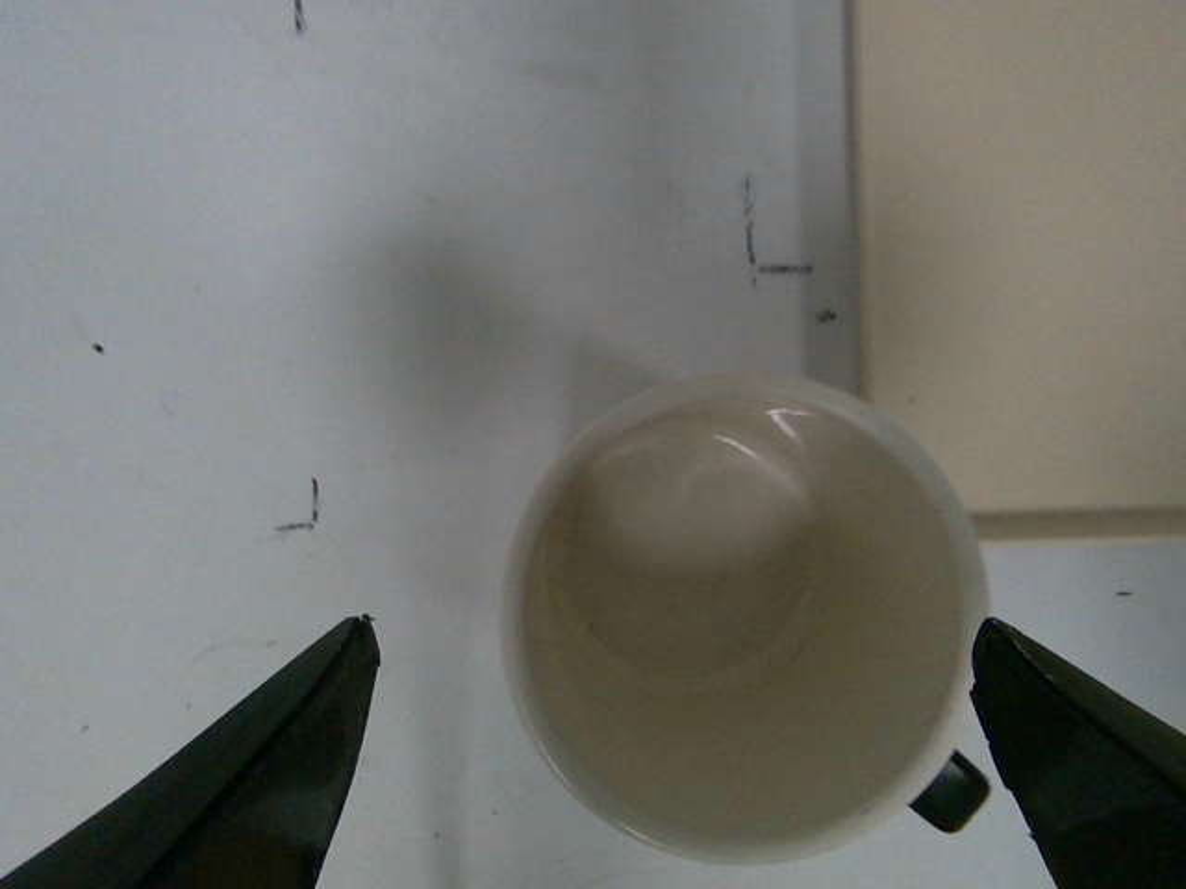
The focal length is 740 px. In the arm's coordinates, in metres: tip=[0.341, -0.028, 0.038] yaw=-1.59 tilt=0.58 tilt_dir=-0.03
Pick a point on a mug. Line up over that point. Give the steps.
Mug: pixel (747, 601)
Where the gripper would land: (613, 550)
Error right in the picture: about 0.039 m
Error up in the picture: about -0.014 m
Picture right, in the arm's axes = (cos(yaw), sin(yaw)) = (cos(-1.59), sin(-1.59)) = (-0.019, -1.000)
Picture up, in the arm's axes = (-sin(yaw), cos(yaw)) = (1.000, -0.019)
Move = error right * picture right + error up * picture up = 0.039 * (-0.019, -1.000) + (-0.014) * (1.000, -0.019) = (-0.015, -0.039) m
Goal = tip + move = (0.341, -0.028) + (-0.015, -0.039) = (0.326, -0.067) m
Length of the move = sqrt((-0.015)^2 + (-0.039)^2) = 0.042 m
Lined up before moving (within 0.02 m)? 0.042 >= 0.02, so no
